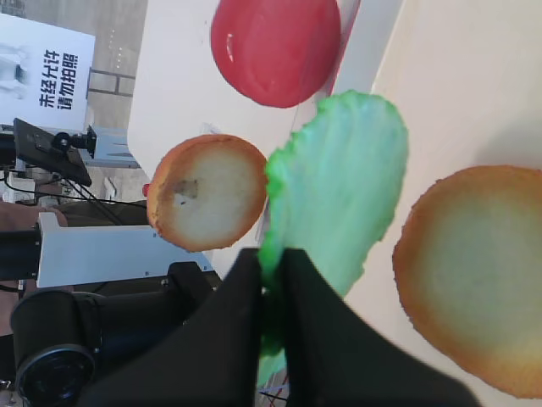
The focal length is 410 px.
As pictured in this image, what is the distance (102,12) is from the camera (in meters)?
4.167

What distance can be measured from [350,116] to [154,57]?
503 millimetres

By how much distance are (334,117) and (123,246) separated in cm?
89.2

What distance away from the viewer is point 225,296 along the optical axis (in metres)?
0.089

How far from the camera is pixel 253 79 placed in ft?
0.805

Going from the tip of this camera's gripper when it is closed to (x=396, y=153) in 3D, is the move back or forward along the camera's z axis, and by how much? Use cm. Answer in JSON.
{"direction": "forward", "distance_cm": 3.3}

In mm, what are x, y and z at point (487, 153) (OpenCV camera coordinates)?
(103, -18, 200)

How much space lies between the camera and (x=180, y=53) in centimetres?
50.6

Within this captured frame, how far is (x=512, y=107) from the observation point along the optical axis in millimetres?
191

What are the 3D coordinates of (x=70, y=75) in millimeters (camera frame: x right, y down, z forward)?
(-1198, -677, 2462)

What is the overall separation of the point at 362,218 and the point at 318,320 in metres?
0.079

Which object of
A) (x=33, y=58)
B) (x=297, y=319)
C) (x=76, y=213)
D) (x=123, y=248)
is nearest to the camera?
(x=297, y=319)

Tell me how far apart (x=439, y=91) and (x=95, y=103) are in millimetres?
4422

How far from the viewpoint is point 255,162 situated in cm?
31.2

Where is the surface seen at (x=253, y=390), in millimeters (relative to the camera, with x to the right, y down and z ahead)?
(-4, 45, 93)

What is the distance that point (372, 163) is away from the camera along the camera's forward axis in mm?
149

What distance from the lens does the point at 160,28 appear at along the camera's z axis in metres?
0.563

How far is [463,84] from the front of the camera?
0.693 ft

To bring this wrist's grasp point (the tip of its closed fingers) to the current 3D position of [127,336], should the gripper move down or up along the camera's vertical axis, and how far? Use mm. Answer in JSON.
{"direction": "down", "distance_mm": 116}

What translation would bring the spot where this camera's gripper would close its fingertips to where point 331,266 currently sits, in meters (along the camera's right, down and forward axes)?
(0.022, 0.003, 0.028)

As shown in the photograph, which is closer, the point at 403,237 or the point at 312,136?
the point at 312,136

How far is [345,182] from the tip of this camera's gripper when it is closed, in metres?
0.042

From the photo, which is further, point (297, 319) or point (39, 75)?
point (39, 75)

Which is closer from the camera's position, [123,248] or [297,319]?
[297,319]

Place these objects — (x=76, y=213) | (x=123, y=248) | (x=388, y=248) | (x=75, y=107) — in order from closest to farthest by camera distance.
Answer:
1. (x=388, y=248)
2. (x=123, y=248)
3. (x=76, y=213)
4. (x=75, y=107)

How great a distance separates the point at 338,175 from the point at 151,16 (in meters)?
0.549

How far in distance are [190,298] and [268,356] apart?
0.340 meters
